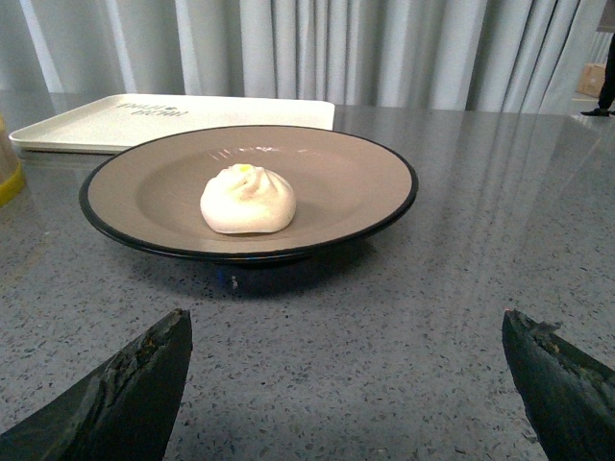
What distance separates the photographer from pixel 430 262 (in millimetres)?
263

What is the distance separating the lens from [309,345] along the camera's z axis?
0.195 meters

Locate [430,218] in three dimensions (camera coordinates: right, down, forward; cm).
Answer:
(10.2, -1.4, 32.1)

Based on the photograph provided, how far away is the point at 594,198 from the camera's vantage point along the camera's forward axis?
14.17 inches

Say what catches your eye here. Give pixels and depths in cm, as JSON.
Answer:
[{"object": "single bun", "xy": [247, 199], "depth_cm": 22.3}, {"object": "black-rimmed plate", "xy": [336, 173], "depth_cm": 31.5}]

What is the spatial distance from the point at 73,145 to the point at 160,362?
18.20 inches

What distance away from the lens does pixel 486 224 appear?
312mm

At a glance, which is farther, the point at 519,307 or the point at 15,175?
the point at 15,175

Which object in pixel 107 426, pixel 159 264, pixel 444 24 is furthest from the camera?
pixel 444 24

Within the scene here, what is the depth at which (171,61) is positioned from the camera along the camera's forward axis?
2.362 ft

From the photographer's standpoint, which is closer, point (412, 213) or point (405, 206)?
point (405, 206)

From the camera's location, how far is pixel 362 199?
0.263 metres

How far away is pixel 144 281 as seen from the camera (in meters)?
0.238

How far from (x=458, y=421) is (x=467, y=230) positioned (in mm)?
176

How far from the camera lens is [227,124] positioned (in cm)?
55.3

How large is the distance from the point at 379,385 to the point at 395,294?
0.227 ft

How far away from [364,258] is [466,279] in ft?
0.220

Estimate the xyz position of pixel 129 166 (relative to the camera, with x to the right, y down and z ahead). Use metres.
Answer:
(-0.130, -0.050, 0.277)
